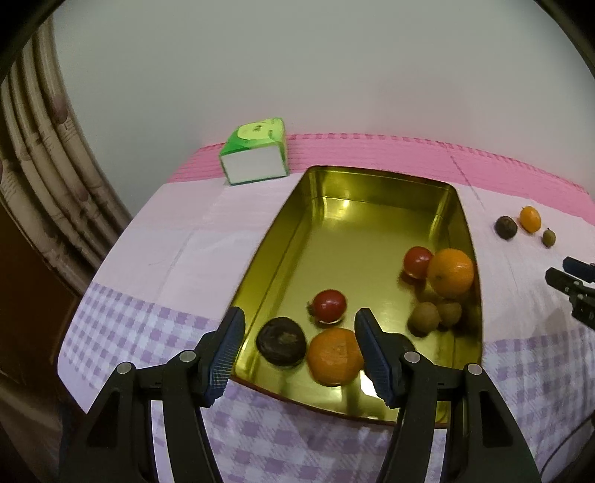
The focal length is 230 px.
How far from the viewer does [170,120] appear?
1.486 feet

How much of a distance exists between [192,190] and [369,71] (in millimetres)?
392

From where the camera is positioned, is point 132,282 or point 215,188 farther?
point 215,188

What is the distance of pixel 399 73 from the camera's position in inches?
11.60

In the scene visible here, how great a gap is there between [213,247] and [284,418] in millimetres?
201

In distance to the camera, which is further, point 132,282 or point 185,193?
point 185,193

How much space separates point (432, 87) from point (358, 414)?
19.83 inches

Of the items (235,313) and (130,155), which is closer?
(235,313)

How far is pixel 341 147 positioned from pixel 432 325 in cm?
34.2

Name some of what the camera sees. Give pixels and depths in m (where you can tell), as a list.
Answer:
- curtain [44, 178]
- gold tin tray [334, 185]: 0.269 m
- dark passion fruit [281, 345]: 0.151 m
- green tissue box [256, 156]: 0.311 m
- small green fruit [549, 236]

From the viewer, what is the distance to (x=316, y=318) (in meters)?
0.174

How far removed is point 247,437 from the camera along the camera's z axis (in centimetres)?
12.8

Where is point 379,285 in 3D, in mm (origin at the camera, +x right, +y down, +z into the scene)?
(73, 31, 199)

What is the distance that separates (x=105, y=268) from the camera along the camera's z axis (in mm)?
270

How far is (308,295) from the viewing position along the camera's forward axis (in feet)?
0.666

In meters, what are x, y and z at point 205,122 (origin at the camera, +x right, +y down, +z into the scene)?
(-0.223, -0.310, 0.451)

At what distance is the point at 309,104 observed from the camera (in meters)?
0.390

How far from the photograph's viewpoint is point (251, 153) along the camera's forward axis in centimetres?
30.7
